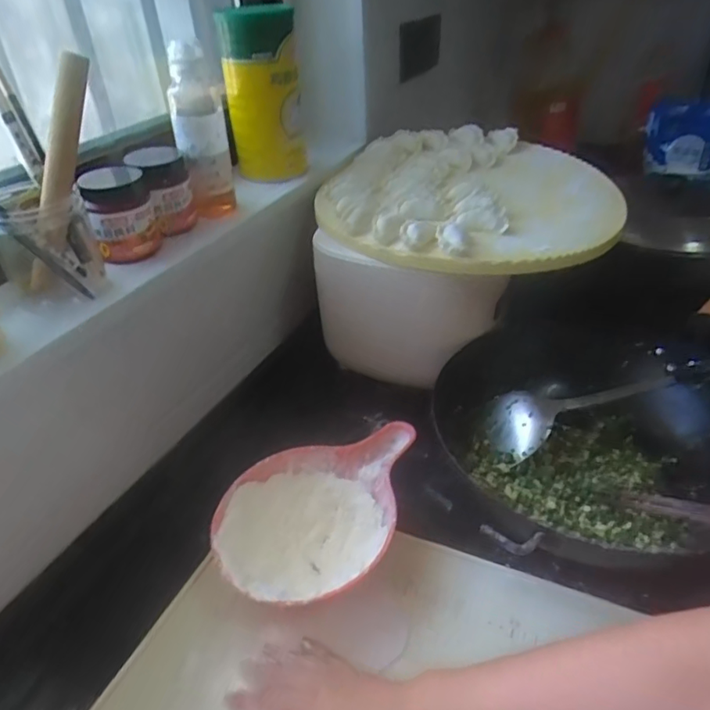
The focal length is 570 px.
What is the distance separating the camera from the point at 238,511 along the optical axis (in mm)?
557

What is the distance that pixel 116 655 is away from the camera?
0.842m

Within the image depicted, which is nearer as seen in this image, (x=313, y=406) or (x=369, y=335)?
(x=369, y=335)

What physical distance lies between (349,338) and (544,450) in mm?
279

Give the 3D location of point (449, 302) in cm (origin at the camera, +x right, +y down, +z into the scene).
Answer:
(10.8, -6.1, 65.9)

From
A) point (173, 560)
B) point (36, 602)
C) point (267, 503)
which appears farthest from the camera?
point (173, 560)

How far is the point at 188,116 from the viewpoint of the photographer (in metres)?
0.647

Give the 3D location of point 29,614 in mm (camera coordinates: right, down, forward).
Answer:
(-447, 355, 785)

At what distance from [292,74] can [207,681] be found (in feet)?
2.189

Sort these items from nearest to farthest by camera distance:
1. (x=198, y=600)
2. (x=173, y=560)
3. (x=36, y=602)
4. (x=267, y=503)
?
(x=198, y=600)
(x=267, y=503)
(x=36, y=602)
(x=173, y=560)

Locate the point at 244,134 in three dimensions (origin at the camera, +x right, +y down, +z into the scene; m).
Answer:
(-0.153, -0.305, 0.794)

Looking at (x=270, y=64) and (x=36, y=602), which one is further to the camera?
(x=36, y=602)

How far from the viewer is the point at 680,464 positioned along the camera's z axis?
2.029 feet

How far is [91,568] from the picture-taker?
0.830 m

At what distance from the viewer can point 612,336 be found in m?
0.688

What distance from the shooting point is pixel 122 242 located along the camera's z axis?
0.600 m

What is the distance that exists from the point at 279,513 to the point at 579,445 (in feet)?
1.126

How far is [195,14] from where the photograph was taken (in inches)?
35.68

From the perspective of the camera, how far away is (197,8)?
0.890 metres

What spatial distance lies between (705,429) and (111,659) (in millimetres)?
850

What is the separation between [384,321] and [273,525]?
28.0cm

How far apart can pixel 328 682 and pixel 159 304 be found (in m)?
0.447
